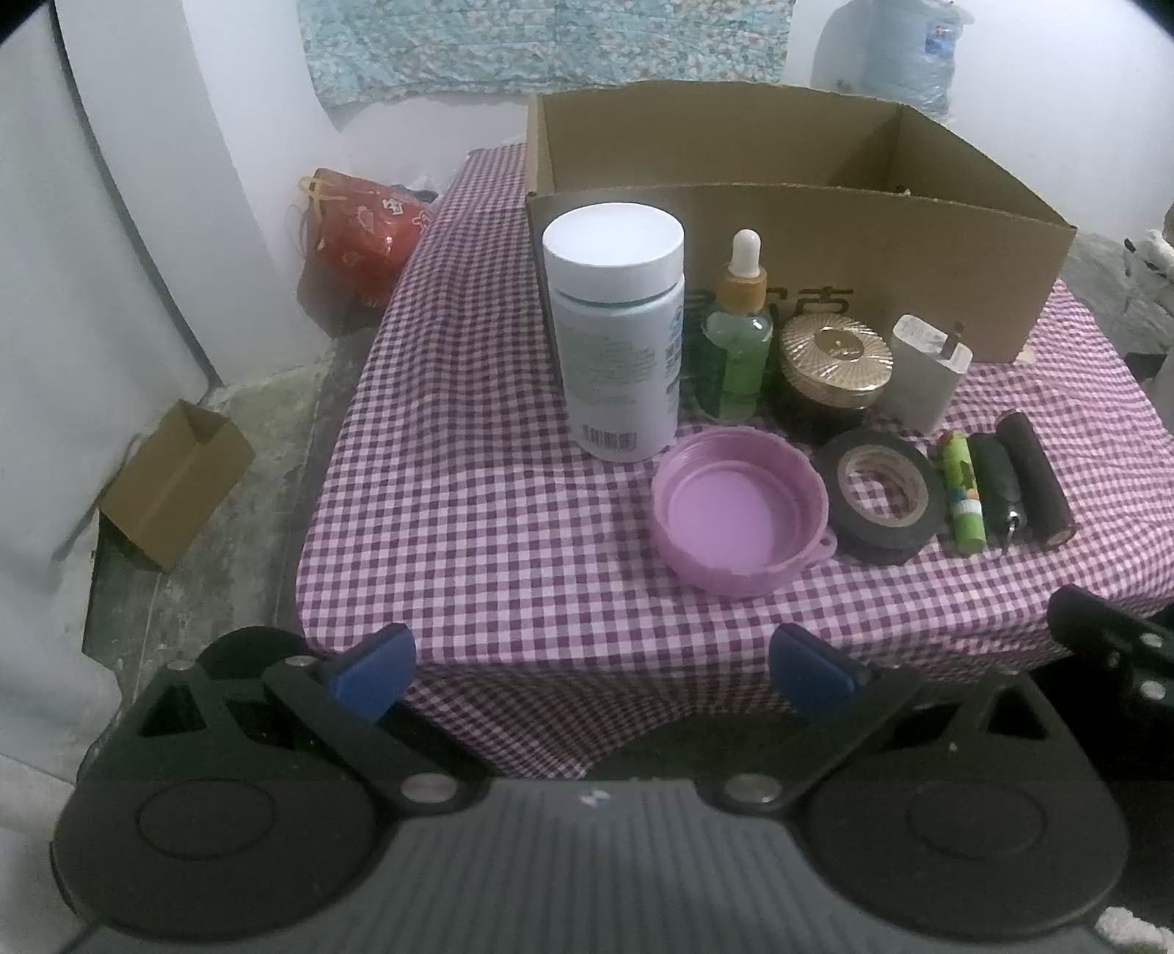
1. Picture a shutter sliding up over the image from the bottom. Which gets covered first: the white bottle at x=613, y=256 or the black tape roll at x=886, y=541?
The black tape roll.
2. Suppose an object were set at the exact midpoint of the black tape roll and the white bottle at x=613, y=256. Would it show up right of the black tape roll in the image?
No.
3. If a crop box centered on the white bottle at x=613, y=256 were slid until it was centered on the black tape roll, would it slide right or left?
Right.
4. Which would more easily pass through a narrow gap, the cardboard box at x=169, y=488 or the black tape roll?
The black tape roll.
